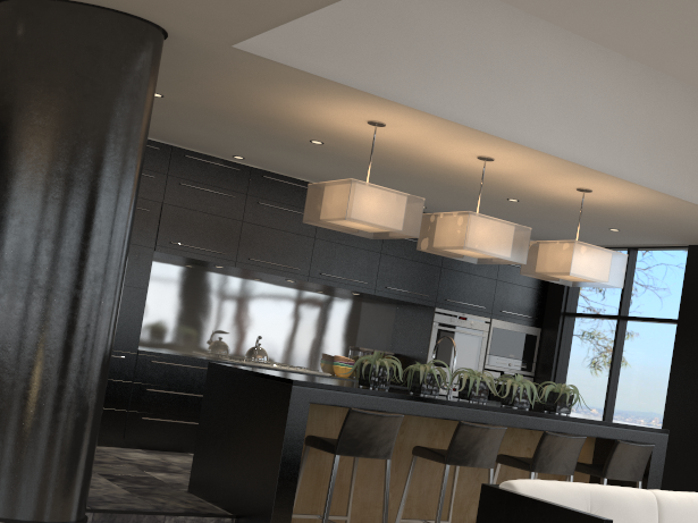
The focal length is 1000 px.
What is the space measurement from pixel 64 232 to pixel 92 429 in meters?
0.98

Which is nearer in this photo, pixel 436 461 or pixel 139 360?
pixel 436 461

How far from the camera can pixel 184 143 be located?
8.32 metres

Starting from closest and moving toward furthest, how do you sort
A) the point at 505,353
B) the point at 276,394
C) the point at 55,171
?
the point at 55,171 < the point at 276,394 < the point at 505,353

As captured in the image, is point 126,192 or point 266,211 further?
point 266,211

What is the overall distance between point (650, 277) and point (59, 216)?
6.23 metres

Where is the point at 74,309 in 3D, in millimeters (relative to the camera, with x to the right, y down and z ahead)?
(-1326, 237, 4981)

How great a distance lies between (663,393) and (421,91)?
4.56m

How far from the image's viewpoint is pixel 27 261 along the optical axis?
16.3ft

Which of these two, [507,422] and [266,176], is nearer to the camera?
[507,422]

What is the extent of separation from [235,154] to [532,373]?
4070mm

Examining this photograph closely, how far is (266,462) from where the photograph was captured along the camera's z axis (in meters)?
5.62

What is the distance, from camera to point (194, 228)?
855 centimetres

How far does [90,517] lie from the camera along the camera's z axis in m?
5.39

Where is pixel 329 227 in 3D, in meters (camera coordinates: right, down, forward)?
(-0.12, -0.22, 6.60)

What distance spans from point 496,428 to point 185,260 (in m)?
3.79

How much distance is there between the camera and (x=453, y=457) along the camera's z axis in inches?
237

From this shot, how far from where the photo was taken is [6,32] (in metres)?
5.19

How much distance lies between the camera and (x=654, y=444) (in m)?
7.00

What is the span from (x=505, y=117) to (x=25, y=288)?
304cm

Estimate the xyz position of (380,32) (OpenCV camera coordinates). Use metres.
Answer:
(0.19, -1.30, 5.83)

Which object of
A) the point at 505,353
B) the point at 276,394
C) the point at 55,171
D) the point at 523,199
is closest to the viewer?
the point at 55,171

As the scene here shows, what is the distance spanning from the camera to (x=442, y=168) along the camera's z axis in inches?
296
